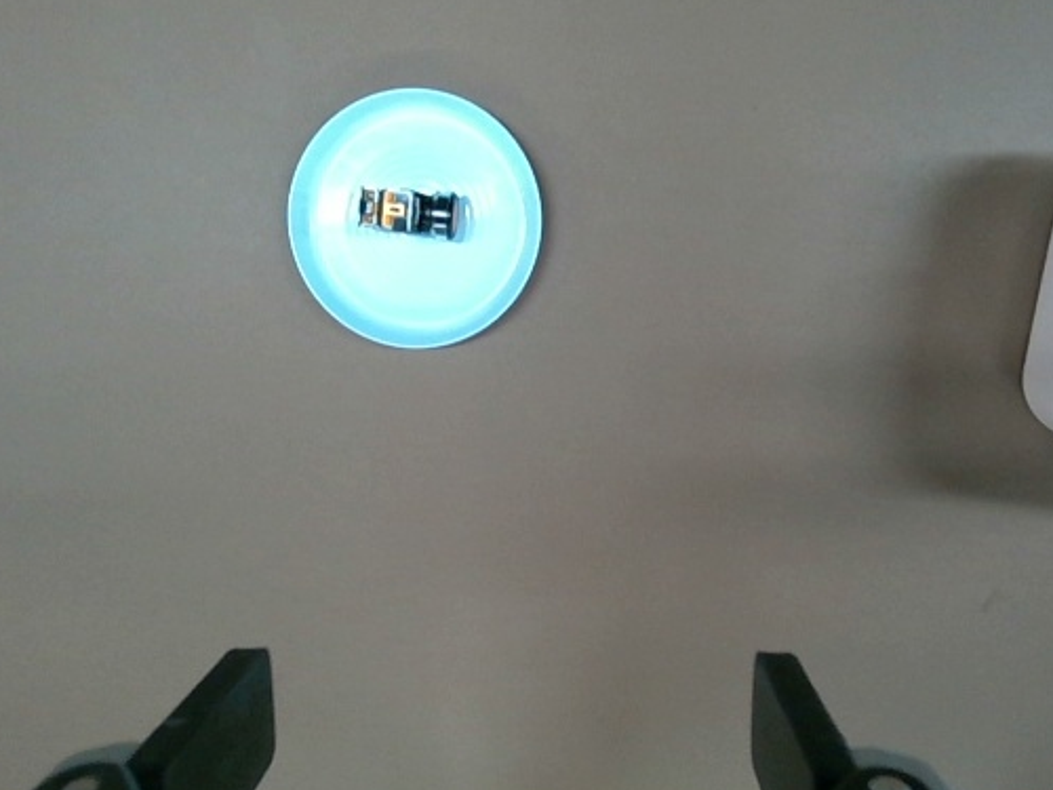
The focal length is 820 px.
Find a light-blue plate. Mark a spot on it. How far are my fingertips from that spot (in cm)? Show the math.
Where the fingertips would meet: at (513, 697), depth ~ 16.4 cm
Light-blue plate: at (401, 289), depth ~ 60.6 cm
Forward = object depth - fingertip depth = 60.6 - 16.4 = 44.2 cm
Right of the fingertips ~ -11.1 cm
Down from the fingertips ~ -13.5 cm
Total distance = sqrt(forward**2 + right**2 + down**2) = sqrt(44.2**2 + (-11.1)**2 + (-13.5)**2) = 47.5 cm
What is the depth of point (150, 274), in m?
0.618
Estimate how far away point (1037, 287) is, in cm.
59.9
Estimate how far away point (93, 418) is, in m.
0.636
